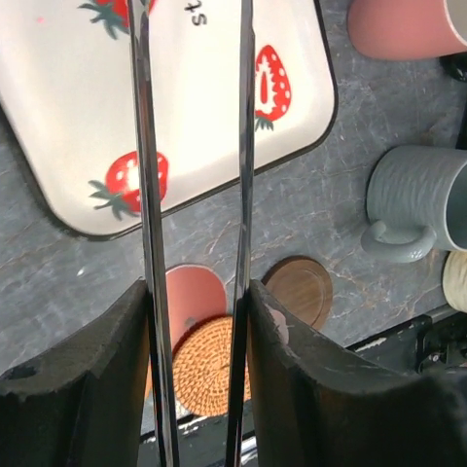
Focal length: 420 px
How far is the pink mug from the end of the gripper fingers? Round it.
About 30 centimetres straight-line.
